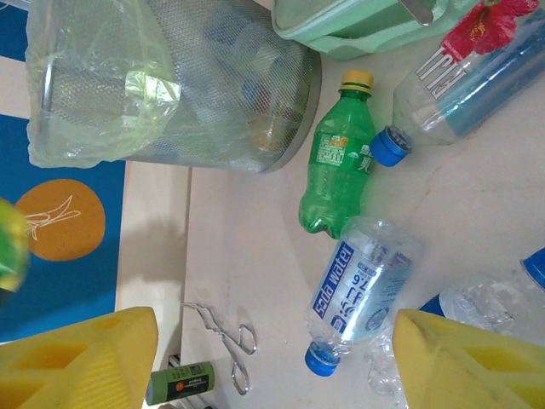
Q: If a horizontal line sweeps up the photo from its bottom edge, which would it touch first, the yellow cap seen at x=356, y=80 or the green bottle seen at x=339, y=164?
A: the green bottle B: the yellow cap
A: A
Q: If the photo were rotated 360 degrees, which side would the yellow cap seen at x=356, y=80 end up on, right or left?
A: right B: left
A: A
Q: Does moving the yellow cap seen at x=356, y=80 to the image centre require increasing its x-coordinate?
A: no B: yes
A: A
